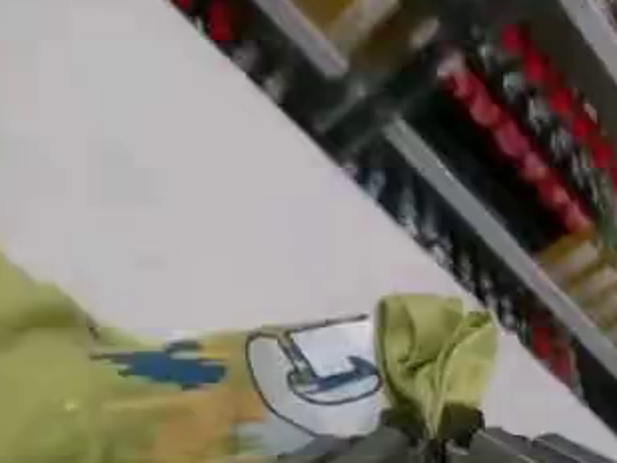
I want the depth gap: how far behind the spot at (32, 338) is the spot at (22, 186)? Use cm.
About 4.3 cm.
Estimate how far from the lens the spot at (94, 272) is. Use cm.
About 31.2 cm.
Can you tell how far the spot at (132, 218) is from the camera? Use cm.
About 35.5 cm.
